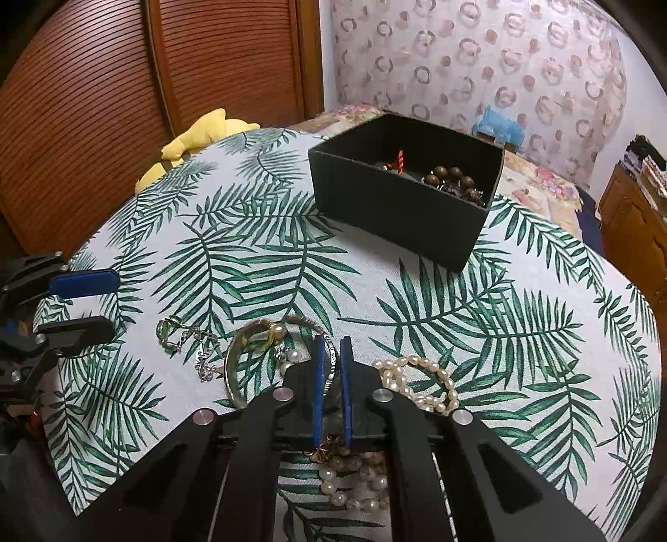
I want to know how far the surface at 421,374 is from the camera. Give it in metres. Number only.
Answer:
0.125
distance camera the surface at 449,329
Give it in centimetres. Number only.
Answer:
13.9
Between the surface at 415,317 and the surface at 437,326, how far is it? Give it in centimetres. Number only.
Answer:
1.5
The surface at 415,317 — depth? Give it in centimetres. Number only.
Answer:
14.6
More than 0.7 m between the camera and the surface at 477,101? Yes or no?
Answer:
Yes.
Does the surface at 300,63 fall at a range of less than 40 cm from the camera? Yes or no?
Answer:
No.
